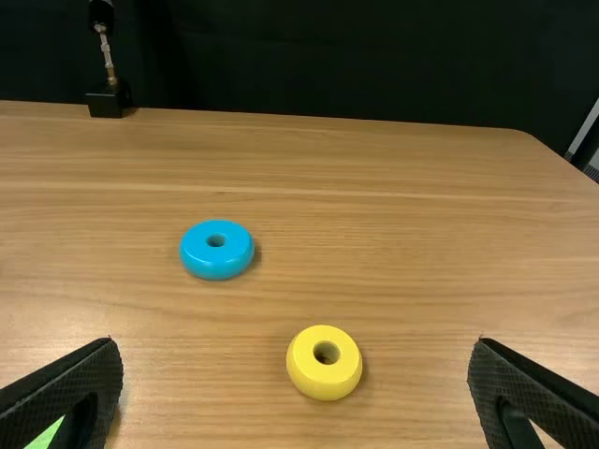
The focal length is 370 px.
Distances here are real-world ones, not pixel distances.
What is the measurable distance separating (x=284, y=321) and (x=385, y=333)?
7.7 centimetres

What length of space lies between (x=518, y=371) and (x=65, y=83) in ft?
2.704

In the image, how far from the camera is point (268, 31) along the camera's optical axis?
62.3 centimetres

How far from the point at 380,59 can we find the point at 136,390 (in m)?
0.638

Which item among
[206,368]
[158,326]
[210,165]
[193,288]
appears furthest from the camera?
[210,165]

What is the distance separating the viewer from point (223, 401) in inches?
8.76

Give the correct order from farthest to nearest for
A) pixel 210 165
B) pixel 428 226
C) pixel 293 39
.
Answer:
pixel 293 39 → pixel 210 165 → pixel 428 226

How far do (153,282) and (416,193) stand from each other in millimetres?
310

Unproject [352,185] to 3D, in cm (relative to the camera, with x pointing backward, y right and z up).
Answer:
(-43.8, 7.1, 4.9)

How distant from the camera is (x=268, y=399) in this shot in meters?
0.226

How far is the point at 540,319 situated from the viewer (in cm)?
29.6

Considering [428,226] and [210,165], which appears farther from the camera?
[210,165]

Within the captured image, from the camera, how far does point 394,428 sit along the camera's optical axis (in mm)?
218

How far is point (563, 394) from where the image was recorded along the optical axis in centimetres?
6.3

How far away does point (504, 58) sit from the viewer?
64.5 cm

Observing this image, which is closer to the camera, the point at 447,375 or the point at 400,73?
the point at 447,375

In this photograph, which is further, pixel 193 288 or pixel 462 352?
pixel 193 288

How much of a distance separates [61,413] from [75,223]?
0.318 m

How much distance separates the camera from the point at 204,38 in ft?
2.072

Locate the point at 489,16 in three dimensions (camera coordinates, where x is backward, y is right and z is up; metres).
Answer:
(-0.608, 0.332, 0.356)

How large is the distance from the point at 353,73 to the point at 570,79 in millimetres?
404

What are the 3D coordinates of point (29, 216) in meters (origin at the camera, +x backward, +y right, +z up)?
(-0.346, -0.254, 0.009)

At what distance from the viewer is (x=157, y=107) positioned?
2.301ft
